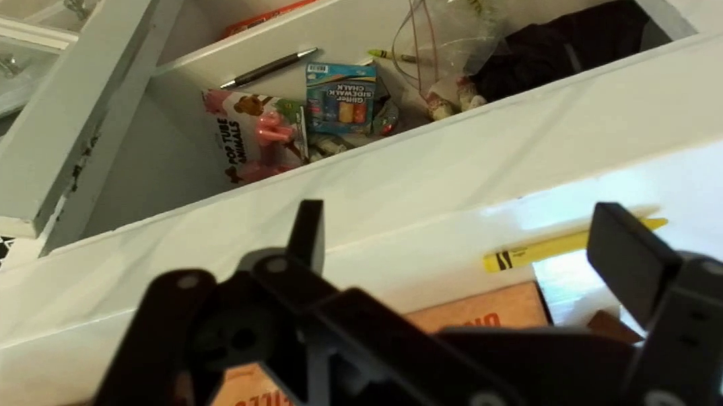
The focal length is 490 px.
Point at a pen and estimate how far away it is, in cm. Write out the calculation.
Location: (248, 77)
Edge pixels: (223, 88), (317, 48)
Apparent size = sqrt((317 - 223)**2 + (88 - 48)**2) = 102 px
True size ~ 13.3 cm
Distance = focal length * true size / apparent size = 490 * 13.3 / 102 = 63.9 cm
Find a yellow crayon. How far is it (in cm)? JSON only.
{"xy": [518, 257], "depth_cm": 25.4}
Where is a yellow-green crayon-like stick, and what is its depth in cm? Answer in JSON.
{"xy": [380, 54], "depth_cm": 61.4}
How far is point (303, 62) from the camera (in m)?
0.617
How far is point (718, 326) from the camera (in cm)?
8.8
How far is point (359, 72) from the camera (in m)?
0.605
